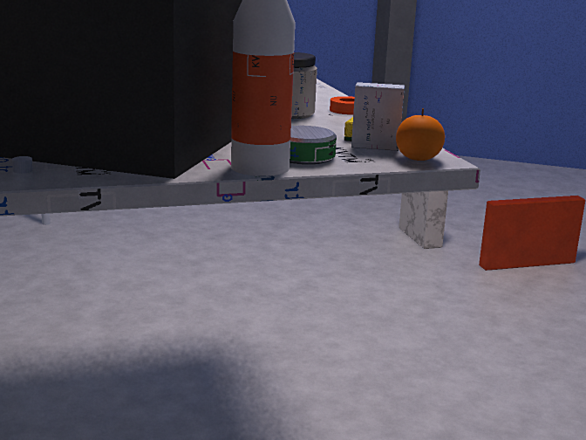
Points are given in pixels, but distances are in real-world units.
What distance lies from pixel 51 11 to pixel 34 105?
0.399ft

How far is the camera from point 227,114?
46.13 inches

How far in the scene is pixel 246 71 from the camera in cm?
100.7

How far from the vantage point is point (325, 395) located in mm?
1928

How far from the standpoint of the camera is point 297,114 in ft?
4.449

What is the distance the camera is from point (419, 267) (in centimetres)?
269.0

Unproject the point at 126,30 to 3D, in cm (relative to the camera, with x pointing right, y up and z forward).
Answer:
(-19.7, 22.4, 97.6)

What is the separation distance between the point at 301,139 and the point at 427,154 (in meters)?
0.173

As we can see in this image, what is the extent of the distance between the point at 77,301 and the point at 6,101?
136.6 centimetres

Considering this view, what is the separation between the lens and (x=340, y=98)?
1445 millimetres

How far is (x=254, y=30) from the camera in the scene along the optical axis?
987 millimetres

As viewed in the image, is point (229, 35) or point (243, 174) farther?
point (229, 35)

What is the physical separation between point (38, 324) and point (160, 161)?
1337 millimetres

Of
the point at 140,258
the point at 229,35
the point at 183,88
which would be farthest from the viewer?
the point at 140,258

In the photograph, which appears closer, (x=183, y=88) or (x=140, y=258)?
(x=183, y=88)

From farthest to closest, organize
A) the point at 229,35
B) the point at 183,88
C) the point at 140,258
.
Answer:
the point at 140,258 → the point at 229,35 → the point at 183,88

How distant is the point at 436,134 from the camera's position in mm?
1113

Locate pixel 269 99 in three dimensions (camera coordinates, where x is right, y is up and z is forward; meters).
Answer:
(-0.029, 0.147, 1.014)

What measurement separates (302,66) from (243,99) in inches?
13.34

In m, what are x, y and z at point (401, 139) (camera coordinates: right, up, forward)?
(0.146, 0.108, 1.124)

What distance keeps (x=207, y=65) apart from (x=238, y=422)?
97.4 cm

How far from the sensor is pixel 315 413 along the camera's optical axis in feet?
6.092
